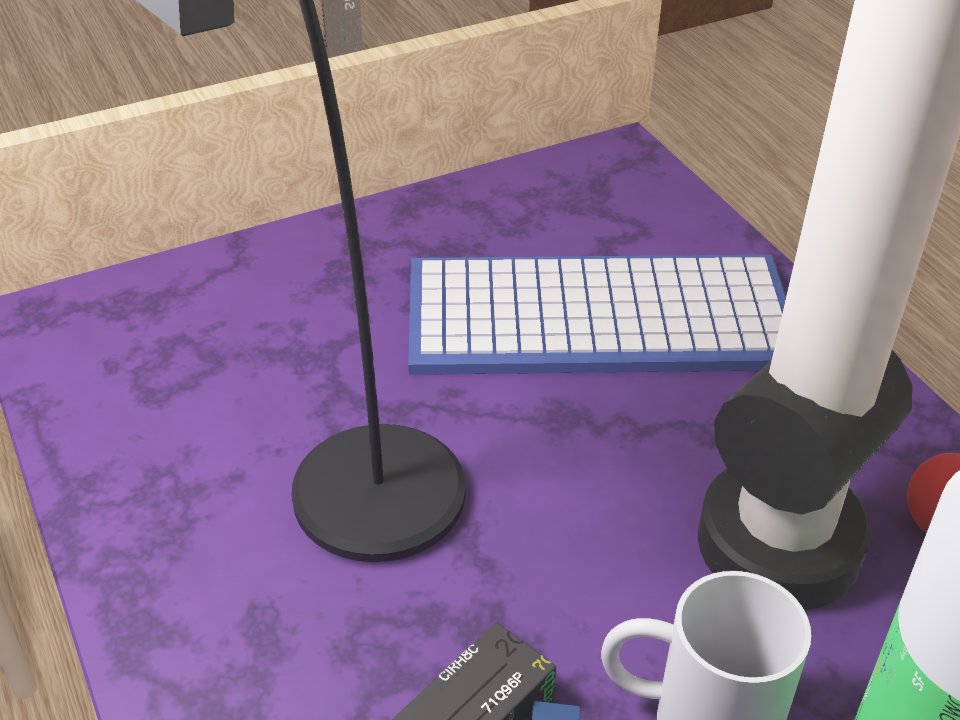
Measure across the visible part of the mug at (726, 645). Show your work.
Real size: about 11.1 cm
Opposite edges: (603, 645), (809, 645)
Size in pixels = 809 - 603 = 206 px
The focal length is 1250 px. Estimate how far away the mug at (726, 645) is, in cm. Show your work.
Distance from the camera = focal length * real size / size in pixels = 1250 * 11.1 / 206 = 67.4 cm
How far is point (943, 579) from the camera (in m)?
0.544
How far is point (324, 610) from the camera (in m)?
0.788
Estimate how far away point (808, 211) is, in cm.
64.4
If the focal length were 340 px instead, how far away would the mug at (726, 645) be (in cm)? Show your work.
Distance from the camera = focal length * real size / size in pixels = 340 * 11.1 / 206 = 18.3 cm
